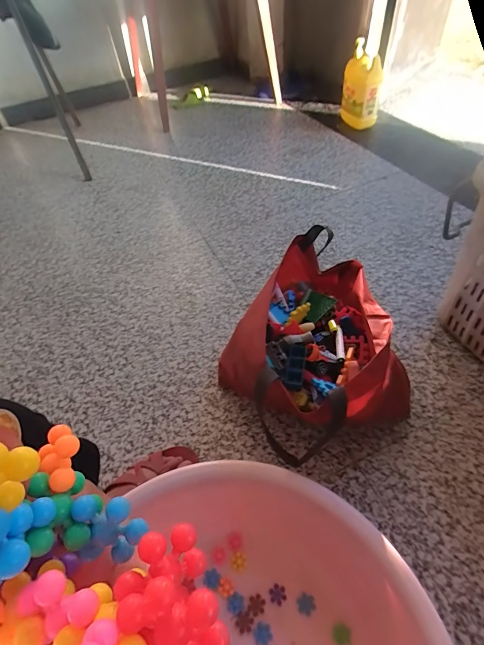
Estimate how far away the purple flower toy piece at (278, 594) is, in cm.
53.8
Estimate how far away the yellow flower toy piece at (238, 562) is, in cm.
56.6
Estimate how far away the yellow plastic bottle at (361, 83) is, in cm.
147.6
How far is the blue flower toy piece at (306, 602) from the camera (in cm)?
53.1
